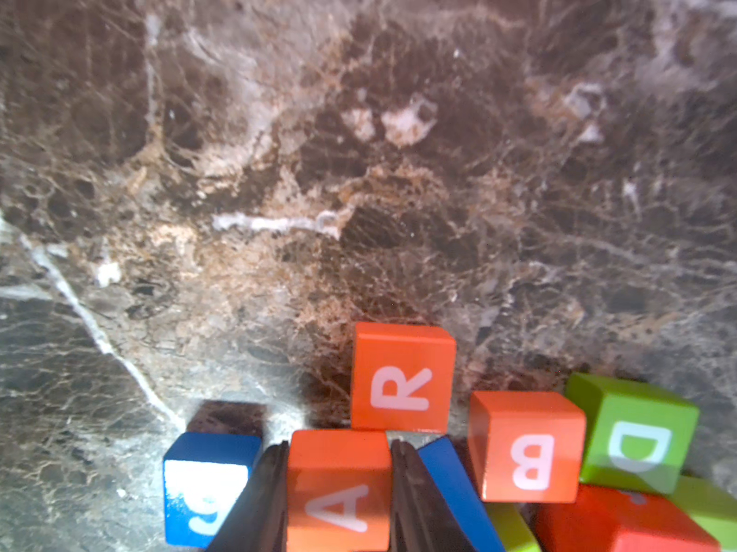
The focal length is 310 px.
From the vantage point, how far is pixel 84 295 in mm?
98

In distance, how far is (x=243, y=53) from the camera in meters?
0.094

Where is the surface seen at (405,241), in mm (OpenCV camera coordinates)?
(12, -10, 106)

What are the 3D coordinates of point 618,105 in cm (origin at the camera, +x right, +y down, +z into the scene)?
(7.7, -4.9, 10.7)

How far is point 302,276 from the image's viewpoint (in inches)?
4.10

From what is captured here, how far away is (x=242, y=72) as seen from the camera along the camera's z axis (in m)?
0.095

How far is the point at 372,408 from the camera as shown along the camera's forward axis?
96 millimetres

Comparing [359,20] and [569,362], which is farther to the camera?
[569,362]

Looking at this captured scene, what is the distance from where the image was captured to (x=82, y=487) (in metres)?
0.106

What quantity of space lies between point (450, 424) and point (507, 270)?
0.180 ft

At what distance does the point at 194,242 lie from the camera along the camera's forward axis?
0.325 ft

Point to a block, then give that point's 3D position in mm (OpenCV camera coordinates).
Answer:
(342, 508), at (-7, 58, 82)

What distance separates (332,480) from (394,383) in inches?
1.19

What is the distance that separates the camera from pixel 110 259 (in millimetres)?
97

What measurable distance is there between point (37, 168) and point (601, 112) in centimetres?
18.1

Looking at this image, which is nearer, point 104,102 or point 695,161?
point 104,102

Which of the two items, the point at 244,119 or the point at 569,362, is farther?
the point at 569,362

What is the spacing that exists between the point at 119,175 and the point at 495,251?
0.126 metres
